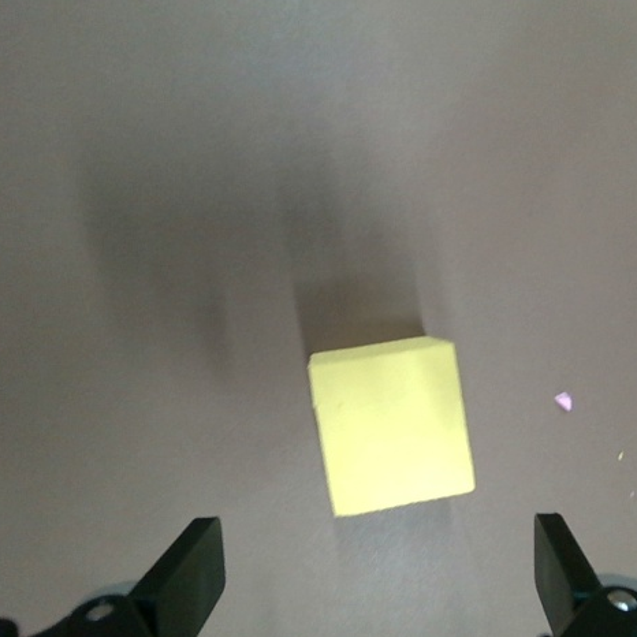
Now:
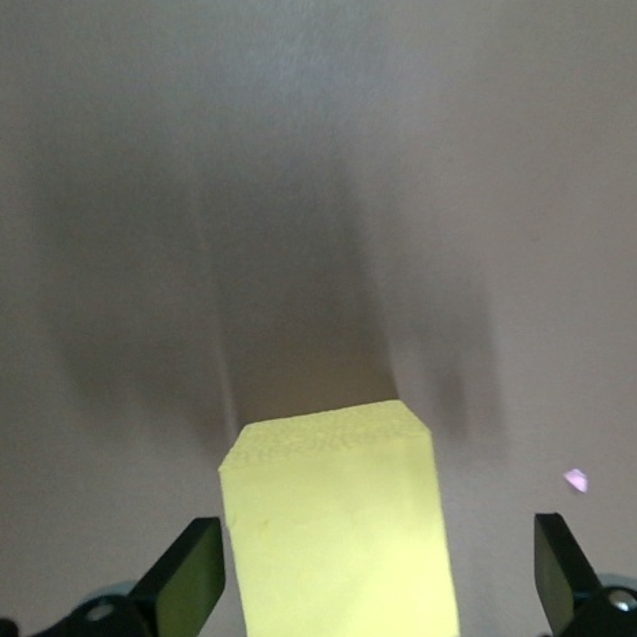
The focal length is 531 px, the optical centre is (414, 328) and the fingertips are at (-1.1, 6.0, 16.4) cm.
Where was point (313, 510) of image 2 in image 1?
[373, 397]
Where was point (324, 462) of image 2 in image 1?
[380, 364]
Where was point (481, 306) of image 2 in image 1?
[489, 264]
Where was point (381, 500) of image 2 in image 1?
[420, 392]
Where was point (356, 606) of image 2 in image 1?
[402, 465]
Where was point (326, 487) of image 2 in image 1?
[381, 381]
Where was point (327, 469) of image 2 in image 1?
[382, 369]
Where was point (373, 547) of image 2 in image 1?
[415, 423]
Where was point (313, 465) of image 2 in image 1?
[372, 366]
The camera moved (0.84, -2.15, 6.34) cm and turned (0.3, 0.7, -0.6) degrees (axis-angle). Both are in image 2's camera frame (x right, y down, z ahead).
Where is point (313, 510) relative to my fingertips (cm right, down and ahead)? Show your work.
Same point in image 1: (373, 397)
Lens distortion: small
Corrected for the turn = (373, 397) rotated by (-0.3, -0.7, 0.6) degrees = (366, 399)
Shift in y = 399 - 510 = -111 px
Pixels from centre = 399 - 328 = 71 px
Depth = (focal length * move down - pixels from centre * move ahead) / shift = (531 * (-2.15) - 71 * 6.34) / (-111) = (-1141.65 - 450.14) / (-111) = -1591.79 / (-111) = 14.3 cm
Right of the camera = (x - centre x) * depth / focal length = (313 - 414) * 14.3 / 531 = -2.7 cm
Down from the camera = (y - centre y) * depth / focal length = (510 - 328) * 14.3 / 531 = 4.9 cm
Offset = (right, down, depth) - fingertips = (-2.7, 4.9, 14.3) - (-1.1, 6.0, 16.4) = (-1.6, -1.1, -2.1) cm
Would closing now pinch that exact spot? maybe
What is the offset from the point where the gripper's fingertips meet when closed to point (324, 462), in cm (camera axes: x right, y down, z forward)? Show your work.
Same point in image 1: (380, 364)
Lens distortion: small
Corrected for the turn = (380, 364) rotated by (-0.3, -0.7, 0.6) degrees = (373, 366)
Shift in y = 366 - 462 = -96 px
Pixels from centre = 366 - 328 = 38 px
Depth = (focal length * move down - pixels from centre * move ahead) / shift = (531 * (-2.15) - 38 * 6.34) / (-96) = (-1141.65 - 240.92) / (-96) = -1382.57 / (-96) = 14.4 cm
Right of the camera = (x - centre x) * depth / focal length = (324 - 414) * 14.4 / 531 = -2.4 cm
Down from the camera = (y - centre y) * depth / focal length = (462 - 328) * 14.4 / 531 = 3.6 cm
Offset = (right, down, depth) - fingertips = (-2.4, 3.6, 14.4) - (-1.1, 6.0, 16.4) = (-1.3, -2.4, -2.0) cm
Would closing now pinch that exact spot? no
